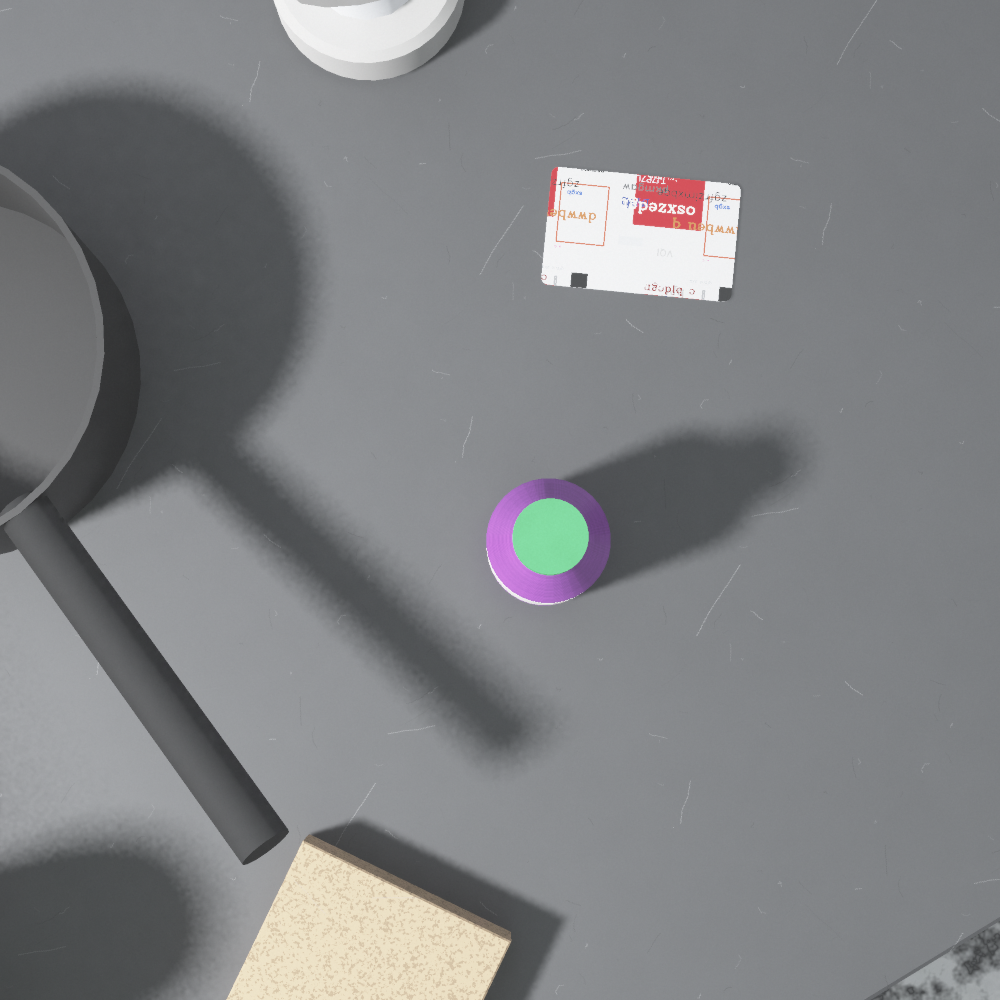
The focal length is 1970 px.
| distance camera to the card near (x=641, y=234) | 89 centimeters. |
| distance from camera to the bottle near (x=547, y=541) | 78 centimeters. |
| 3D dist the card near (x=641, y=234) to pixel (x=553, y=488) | 15 centimeters. |
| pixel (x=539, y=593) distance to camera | 80 centimeters. |
